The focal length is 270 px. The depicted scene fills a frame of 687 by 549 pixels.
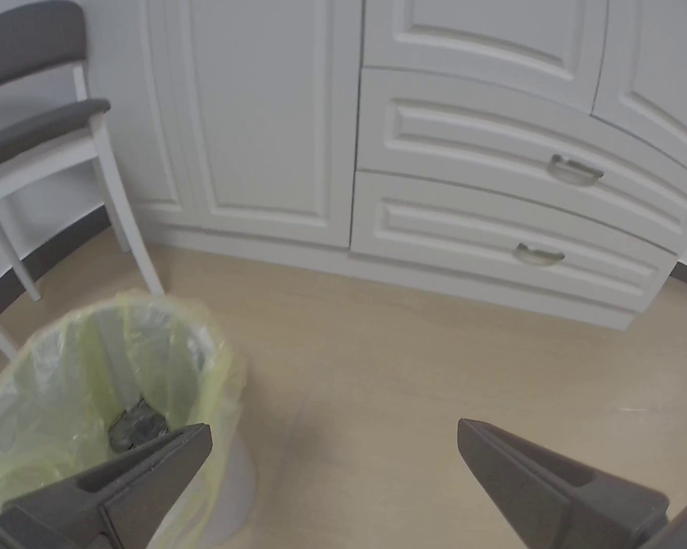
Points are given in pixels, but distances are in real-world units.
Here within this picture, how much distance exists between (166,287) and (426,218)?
2.045 feet

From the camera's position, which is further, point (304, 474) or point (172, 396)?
point (304, 474)

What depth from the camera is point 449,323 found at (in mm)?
546

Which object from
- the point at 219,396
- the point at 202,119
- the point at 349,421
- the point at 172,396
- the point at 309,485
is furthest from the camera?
the point at 202,119

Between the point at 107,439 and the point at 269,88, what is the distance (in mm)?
582

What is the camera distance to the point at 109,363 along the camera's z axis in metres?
0.21

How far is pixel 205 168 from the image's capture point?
0.55 metres

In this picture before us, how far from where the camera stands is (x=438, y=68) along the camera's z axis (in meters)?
0.36

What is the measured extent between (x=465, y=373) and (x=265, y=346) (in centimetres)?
37.2

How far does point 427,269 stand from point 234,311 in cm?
43.2

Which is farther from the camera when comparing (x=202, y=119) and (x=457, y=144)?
(x=202, y=119)

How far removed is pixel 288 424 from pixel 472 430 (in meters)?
0.35

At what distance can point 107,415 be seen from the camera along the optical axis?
0.20 meters

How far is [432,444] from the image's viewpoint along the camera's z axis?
34.0 cm

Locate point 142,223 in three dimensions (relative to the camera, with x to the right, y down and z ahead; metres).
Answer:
(-0.623, -0.168, 0.705)

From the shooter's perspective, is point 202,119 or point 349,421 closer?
point 349,421

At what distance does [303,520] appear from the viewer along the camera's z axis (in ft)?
0.82

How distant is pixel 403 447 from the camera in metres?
0.34

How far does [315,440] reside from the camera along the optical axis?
1.119 ft

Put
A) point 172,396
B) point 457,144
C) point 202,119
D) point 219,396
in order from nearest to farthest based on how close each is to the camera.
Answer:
point 219,396
point 172,396
point 457,144
point 202,119

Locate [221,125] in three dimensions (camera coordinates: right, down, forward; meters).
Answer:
(-0.247, -0.312, 0.485)

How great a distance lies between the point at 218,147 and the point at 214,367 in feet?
1.70

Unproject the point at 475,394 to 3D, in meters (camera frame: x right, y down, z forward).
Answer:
(0.230, 0.203, 0.409)
